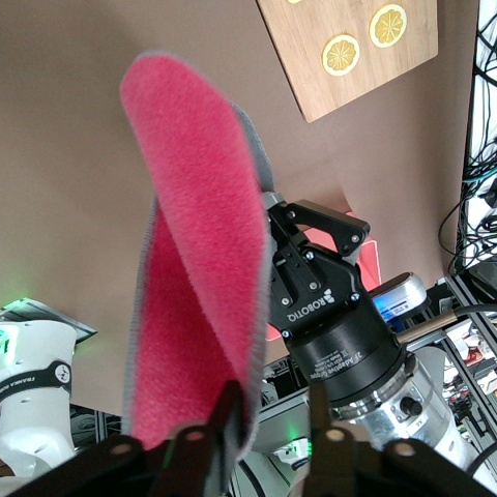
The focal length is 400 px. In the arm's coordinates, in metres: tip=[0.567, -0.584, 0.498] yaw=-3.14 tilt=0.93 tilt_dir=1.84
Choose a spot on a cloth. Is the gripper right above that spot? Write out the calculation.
Cloth: pixel (195, 238)
Where the gripper would land: above the image
Error right in the image ≈ -0.012 m
Error up in the image ≈ 0.029 m, after correcting for the viewing angle (in raw pixels, the point is below the landing spot)
Image right, in the arm's axes = (cos(yaw), sin(yaw)) = (cos(-3.14), sin(-3.14)) = (-1.000, -0.002)
Image up, in the arm's axes = (-sin(yaw), cos(yaw)) = (0.002, -1.000)
Move = error right * image right + error up * image up = -0.012 * (-1.000, -0.002) + 0.029 * (0.002, -1.000) = (0.012, -0.029) m
Target = tip + move = (0.567, -0.584) + (0.012, -0.029) = (0.579, -0.613) m
Length of the move = sqrt(0.012^2 + (-0.029)^2) = 0.031 m
Lined up (within 0.02 m)? 0.031 >= 0.02, so no
